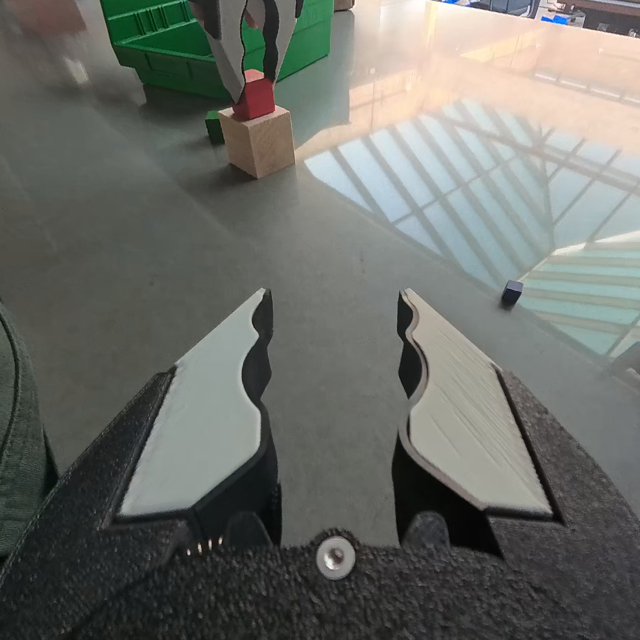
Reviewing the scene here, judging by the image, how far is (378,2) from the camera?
937 millimetres

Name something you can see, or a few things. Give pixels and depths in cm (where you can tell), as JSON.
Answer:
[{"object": "wooden cube", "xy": [261, 144], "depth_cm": 35.1}, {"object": "small green cube", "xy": [216, 129]}, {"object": "small dark blue cube", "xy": [512, 293], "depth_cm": 23.7}, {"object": "green bin", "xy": [172, 35], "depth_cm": 58.8}, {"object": "red cube", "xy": [257, 100], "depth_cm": 33.5}]

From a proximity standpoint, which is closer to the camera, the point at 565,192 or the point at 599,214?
the point at 599,214

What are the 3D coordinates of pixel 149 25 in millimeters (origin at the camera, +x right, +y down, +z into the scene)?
(-252, -441, 561)

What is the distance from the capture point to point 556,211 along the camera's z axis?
311 millimetres

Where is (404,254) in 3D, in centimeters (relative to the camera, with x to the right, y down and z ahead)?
(6.9, -5.2, 28.2)

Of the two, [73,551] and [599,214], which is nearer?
[73,551]

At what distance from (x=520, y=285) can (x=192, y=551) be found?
246mm

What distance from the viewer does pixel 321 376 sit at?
213 mm

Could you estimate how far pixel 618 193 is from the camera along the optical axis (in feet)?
1.066

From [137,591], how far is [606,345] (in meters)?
0.266

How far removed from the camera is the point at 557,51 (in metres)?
0.620

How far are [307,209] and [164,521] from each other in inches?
11.86

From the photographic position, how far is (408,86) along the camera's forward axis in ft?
1.738

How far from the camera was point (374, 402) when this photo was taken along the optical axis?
20.0cm

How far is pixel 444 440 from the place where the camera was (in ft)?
0.236

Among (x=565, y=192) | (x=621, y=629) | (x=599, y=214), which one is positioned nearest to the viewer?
(x=621, y=629)

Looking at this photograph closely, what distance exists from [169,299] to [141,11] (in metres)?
0.533
